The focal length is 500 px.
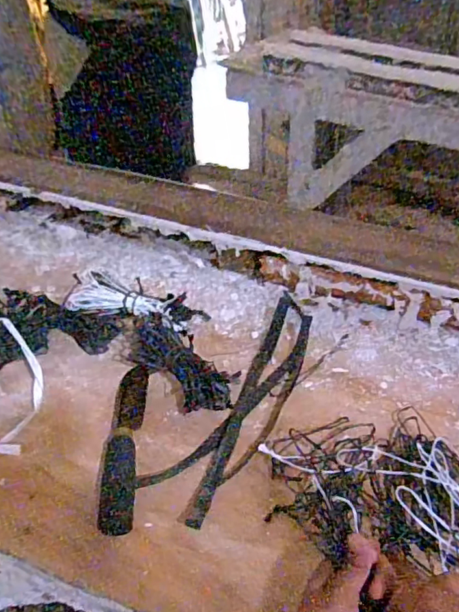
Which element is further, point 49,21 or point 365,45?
point 365,45

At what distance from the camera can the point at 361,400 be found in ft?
1.741

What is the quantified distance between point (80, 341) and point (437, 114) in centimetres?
115.2

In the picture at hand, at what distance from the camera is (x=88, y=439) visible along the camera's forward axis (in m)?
0.496

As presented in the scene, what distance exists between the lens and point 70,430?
50.6cm

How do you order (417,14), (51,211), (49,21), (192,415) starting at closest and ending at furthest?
(192,415) → (51,211) → (49,21) → (417,14)

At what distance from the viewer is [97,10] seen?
4.154ft

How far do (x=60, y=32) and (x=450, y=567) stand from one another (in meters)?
1.310

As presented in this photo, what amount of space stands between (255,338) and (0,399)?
0.286m

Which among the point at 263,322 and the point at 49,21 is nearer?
the point at 263,322

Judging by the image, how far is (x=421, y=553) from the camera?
0.382 metres

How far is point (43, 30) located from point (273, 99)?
589 millimetres

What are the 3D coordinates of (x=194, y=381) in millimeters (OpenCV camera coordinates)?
(-36, 85, 534)

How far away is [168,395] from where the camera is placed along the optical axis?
0.539 metres

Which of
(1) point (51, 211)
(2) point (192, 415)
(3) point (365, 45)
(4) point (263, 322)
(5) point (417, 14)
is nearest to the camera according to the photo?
(2) point (192, 415)

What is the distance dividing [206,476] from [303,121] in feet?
4.061

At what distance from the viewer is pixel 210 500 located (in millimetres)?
432

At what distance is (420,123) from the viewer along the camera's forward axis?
1.370 m

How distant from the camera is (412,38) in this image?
2.121 meters

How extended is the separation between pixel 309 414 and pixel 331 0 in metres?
1.941

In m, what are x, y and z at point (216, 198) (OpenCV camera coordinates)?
(-0.013, -0.143, 0.764)

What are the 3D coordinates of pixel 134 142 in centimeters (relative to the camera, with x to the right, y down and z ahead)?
(-22.3, -38.1, 136.8)

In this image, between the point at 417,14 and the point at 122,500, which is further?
the point at 417,14
